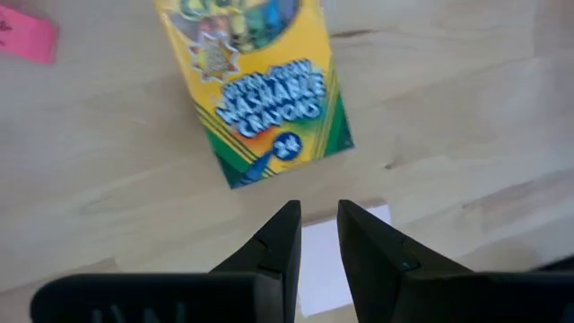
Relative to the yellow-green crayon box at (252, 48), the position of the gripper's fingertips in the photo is lower.
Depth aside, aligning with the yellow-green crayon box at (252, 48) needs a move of 3 centimetres left and 6 centimetres up.
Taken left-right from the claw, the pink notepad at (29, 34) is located 13 centimetres left.
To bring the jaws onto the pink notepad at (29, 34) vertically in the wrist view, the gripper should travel 7 centimetres up.
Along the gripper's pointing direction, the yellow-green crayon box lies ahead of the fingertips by 4 centimetres.
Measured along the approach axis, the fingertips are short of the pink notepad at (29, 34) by 5 centimetres.
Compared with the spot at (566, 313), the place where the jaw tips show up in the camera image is higher.
